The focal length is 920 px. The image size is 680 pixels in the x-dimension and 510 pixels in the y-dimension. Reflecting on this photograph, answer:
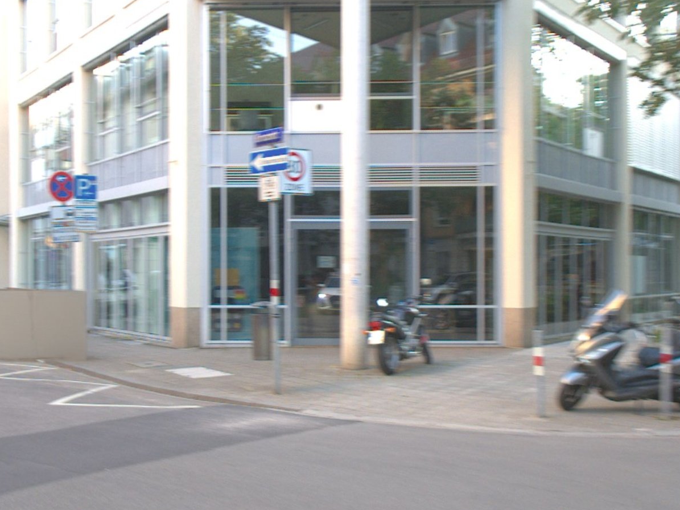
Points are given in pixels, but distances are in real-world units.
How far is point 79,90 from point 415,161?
32.6 feet

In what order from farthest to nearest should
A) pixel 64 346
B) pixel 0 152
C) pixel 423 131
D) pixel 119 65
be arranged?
pixel 0 152, pixel 119 65, pixel 423 131, pixel 64 346

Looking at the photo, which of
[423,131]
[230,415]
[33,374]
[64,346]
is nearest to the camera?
[230,415]

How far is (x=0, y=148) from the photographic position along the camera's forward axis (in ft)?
106

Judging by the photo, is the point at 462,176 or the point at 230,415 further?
the point at 462,176

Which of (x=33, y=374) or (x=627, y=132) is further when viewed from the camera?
(x=627, y=132)

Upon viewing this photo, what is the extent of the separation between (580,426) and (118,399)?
5697mm

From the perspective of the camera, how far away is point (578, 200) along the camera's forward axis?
20912mm

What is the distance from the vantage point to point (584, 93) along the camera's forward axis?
21.5m

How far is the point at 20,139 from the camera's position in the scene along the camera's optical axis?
28.4 meters

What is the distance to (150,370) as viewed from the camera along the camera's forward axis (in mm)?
14931

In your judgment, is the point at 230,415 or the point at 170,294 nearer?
the point at 230,415

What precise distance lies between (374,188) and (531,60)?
390 centimetres

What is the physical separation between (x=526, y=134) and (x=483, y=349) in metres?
4.03

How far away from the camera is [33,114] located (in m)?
27.7

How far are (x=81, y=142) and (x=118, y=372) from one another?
32.9ft

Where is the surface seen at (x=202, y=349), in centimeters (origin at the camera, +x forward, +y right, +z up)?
(1788, -269, -176)

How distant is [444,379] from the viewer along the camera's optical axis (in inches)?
536

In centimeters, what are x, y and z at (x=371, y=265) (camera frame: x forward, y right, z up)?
(1796, 62, -20)

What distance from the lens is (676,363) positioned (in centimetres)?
1079

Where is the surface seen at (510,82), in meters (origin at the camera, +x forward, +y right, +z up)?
(17.94, 3.28, 3.17)

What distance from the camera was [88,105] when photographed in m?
23.3

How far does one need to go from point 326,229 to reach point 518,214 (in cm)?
371
